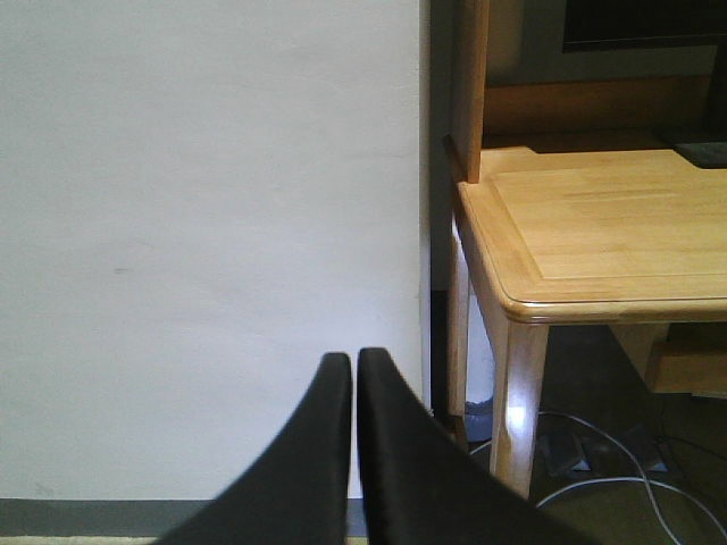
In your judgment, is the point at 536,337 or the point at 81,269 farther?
the point at 81,269

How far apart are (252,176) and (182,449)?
0.524 metres

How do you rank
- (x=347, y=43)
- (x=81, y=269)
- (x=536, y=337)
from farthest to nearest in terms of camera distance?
1. (x=81, y=269)
2. (x=347, y=43)
3. (x=536, y=337)

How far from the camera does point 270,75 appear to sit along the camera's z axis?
2.278 ft

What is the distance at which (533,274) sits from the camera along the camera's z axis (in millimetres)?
541

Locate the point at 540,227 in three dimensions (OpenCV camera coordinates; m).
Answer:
(0.211, -0.023, 0.627)

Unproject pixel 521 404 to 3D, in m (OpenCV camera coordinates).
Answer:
(0.176, 0.160, 0.577)

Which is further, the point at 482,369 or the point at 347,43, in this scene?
the point at 482,369

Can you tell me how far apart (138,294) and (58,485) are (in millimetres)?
454

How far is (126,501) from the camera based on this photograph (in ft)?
3.368

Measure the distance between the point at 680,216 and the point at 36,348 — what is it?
3.008ft

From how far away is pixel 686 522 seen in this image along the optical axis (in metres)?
1.097

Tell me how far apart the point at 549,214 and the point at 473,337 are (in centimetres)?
50.6

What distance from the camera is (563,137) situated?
2.971 ft

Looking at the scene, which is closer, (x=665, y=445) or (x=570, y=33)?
(x=570, y=33)

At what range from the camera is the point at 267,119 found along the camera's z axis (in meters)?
0.719

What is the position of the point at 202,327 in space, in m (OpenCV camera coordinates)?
(-0.226, 0.122, 0.870)

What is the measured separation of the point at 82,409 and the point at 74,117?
49.9cm

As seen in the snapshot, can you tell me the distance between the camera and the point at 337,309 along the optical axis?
848mm

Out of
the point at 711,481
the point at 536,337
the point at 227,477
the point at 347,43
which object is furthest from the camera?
the point at 711,481

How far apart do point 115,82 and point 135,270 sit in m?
0.270

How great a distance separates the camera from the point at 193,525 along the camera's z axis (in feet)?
0.203

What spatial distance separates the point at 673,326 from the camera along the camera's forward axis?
1.761 ft
